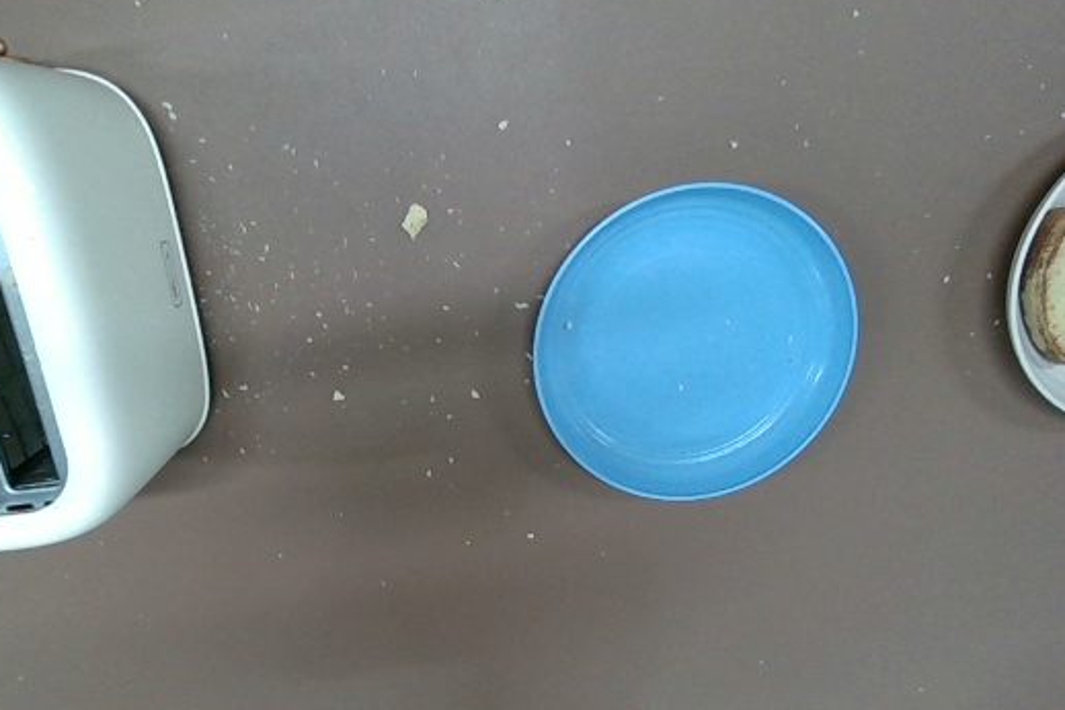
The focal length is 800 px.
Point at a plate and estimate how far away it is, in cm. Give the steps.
Location: (696, 339)
Endpoints: (577, 460), (815, 222)
Apparent size = sqrt((815 - 577)^2 + (460 - 222)^2) = 337 px
Actual size ≈ 19.8 cm
Depth = focal length * actual size / apparent size = 800 * 19.8 / 337 = 47.0 cm
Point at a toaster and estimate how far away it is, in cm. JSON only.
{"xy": [11, 183], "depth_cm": 32.4}
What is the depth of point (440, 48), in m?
0.450
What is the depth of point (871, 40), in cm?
44.8
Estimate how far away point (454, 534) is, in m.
0.554
